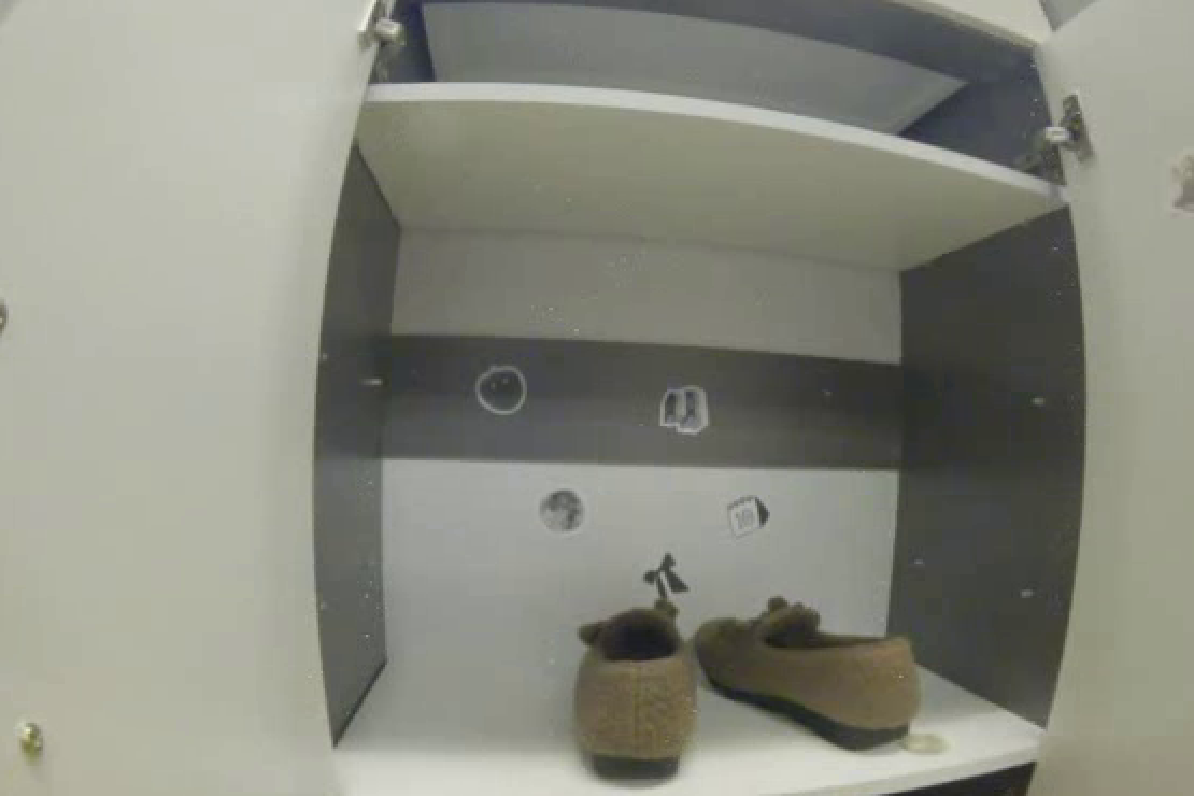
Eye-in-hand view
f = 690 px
In reality, the shoe at (637, 678) is 7.5 cm wide.
In this image, the depth of the shoe at (637, 678) is roughly 40.1 cm.
